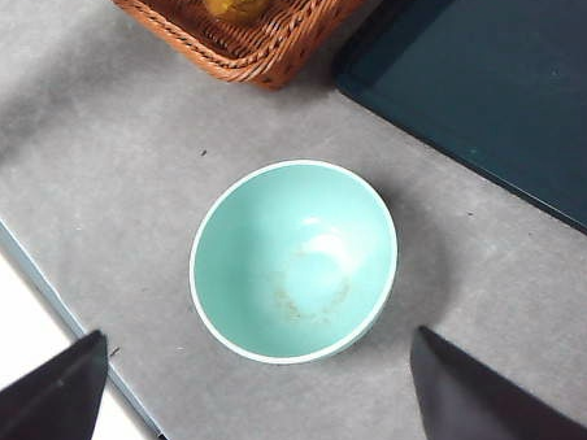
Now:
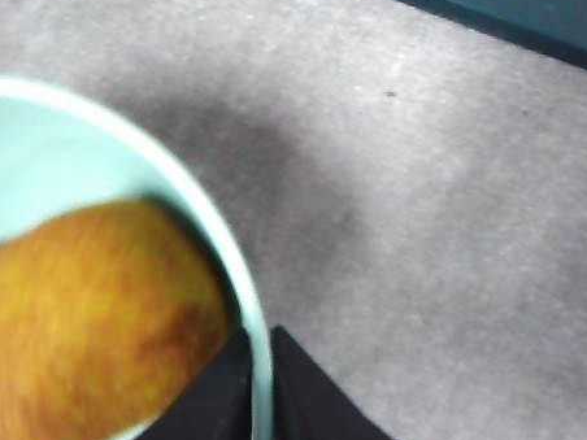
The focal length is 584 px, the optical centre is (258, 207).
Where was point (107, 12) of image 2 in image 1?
[350, 156]
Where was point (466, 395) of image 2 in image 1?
[475, 347]
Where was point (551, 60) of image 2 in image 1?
[546, 214]
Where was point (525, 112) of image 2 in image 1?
[529, 233]
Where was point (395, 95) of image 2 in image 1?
[472, 214]
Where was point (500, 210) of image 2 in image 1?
[508, 272]
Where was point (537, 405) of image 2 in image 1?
[506, 358]
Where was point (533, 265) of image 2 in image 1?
[518, 298]
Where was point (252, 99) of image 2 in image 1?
[406, 204]
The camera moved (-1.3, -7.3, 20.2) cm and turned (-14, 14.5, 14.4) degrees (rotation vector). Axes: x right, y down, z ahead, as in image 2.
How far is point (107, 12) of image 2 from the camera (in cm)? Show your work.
Same point in image 1: (350, 156)
Lens distortion: small
Without the rotation = (350, 156) rotated by (14, -14.5, -14.4) degrees = (168, 4)
Disparity in x = 168 - 107 = 61 px
Pixels from centre = 168 - 258 = -90 px
Depth = (focal length · move right - pixels from centre · move ahead) / disparity = (584 · (-1.3) - (-90) · 20.2) / 61 = (-759.2 - (-1818)) / 61 = 1058.8 / 61 = 17.4 cm
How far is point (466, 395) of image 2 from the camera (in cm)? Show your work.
Same point in image 1: (475, 347)
Lens distortion: small
Without the rotation = (475, 347) rotated by (14, -14.5, -14.4) degrees = (325, 163)
Disparity in y = 163 - 395 = -232 px
Pixels from centre = 163 - 207 = -44 px
Depth = (focal length · move down - pixels from centre · move ahead) / disparity = (584 · (-7.3) - (-44) · 20.2) / (-232) = (-4263.2 - (-888.8)) / (-232) = -3374.4 / (-232) = 14.5 cm
